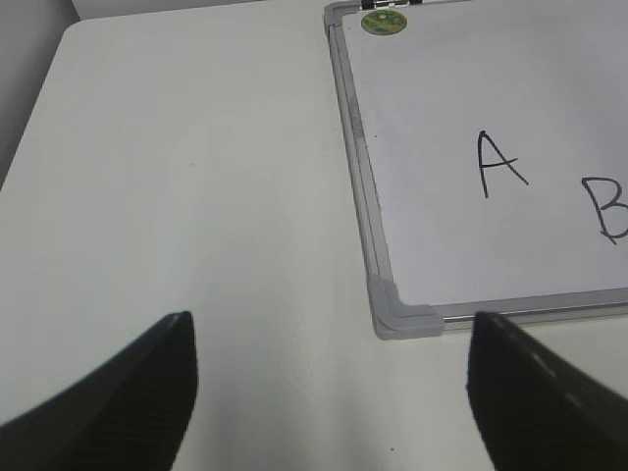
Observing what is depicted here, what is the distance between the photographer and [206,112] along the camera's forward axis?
1.735 feet

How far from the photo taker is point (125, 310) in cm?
38.9

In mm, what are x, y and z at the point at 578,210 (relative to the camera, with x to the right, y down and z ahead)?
(224, -8, 412)

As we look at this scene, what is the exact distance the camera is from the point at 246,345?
0.365 m

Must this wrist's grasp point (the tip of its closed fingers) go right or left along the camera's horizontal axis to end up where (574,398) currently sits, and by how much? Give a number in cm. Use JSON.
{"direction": "right", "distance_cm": 3.9}

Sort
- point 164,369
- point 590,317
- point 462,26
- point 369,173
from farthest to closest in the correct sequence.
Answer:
point 462,26
point 369,173
point 590,317
point 164,369

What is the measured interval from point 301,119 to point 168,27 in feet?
0.844

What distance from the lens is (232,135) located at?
0.504 m

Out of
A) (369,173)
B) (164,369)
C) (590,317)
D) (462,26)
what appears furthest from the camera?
(462,26)

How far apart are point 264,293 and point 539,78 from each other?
369 mm

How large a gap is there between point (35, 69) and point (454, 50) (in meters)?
0.516

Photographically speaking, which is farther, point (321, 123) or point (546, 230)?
point (321, 123)

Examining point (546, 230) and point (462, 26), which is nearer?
point (546, 230)

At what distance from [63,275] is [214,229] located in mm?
131

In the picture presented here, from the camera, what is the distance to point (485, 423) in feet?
0.356

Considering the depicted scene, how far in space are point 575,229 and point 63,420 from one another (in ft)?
1.359

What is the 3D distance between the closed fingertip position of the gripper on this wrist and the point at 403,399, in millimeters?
240

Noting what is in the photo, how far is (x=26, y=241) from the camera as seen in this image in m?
0.437

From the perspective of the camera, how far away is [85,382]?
0.282ft

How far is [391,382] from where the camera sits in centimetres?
34.2

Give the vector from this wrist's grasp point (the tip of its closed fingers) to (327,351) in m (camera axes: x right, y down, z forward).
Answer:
(0.007, 0.063, 0.238)

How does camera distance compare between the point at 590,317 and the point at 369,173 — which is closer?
the point at 590,317

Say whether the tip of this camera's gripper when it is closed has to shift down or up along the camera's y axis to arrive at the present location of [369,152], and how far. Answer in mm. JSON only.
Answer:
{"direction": "up", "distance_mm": 100}

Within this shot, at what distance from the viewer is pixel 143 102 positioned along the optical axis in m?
0.544

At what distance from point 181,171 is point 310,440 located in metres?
0.280

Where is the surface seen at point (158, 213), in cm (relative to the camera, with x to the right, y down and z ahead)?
(-14.4, -0.6, 44.8)

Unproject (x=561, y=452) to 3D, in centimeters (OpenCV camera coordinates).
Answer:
(3.9, 3.7, 7.7)
